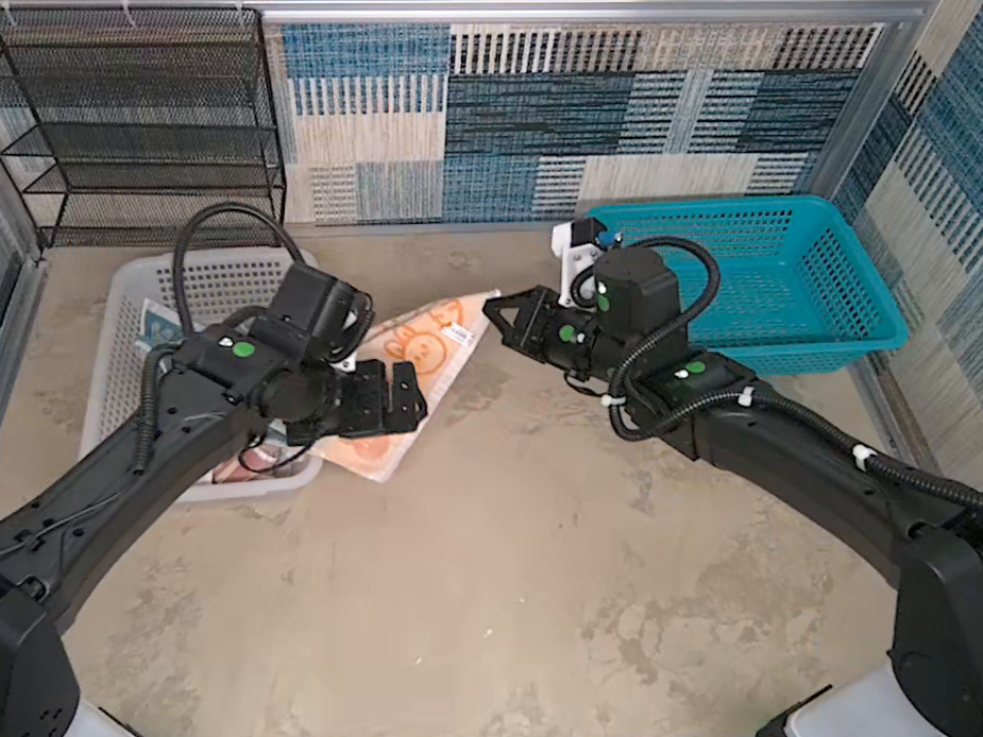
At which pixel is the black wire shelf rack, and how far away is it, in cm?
(160, 133), 113.0 cm
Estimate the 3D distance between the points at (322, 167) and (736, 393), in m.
0.73
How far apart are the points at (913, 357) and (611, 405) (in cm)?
60.4
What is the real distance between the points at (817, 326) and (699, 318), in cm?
53.8
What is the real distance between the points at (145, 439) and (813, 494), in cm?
44.2
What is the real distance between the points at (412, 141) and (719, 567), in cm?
67.6
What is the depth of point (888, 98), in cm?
105.7
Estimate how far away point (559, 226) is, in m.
0.81
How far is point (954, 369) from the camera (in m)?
0.95
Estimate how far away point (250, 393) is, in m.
0.56
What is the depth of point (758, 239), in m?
1.26
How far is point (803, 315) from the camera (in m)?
1.12
